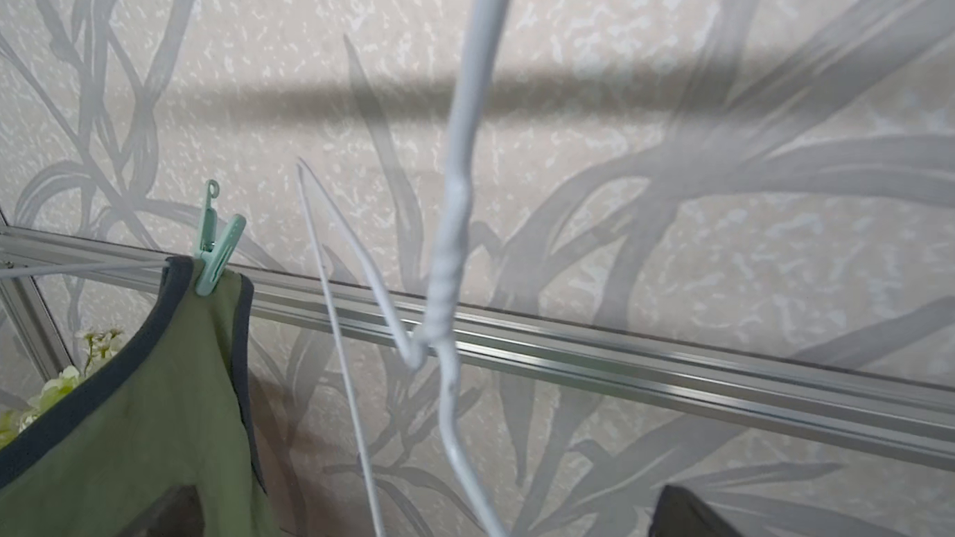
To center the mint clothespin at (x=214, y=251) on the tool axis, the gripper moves 149 millimetres left and 66 millimetres down.
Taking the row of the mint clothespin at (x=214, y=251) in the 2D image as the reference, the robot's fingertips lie below it.
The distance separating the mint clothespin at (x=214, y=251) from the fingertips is 279 millimetres.
